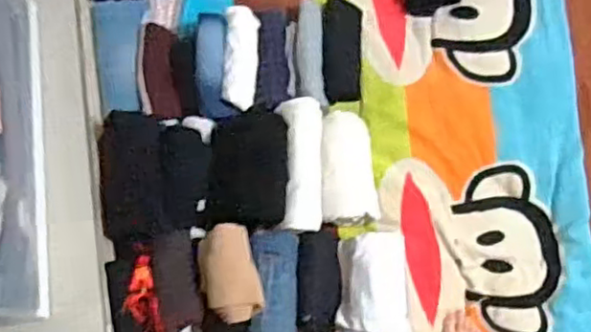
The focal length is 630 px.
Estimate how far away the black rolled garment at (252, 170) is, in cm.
133.5
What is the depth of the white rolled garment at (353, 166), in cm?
137.3
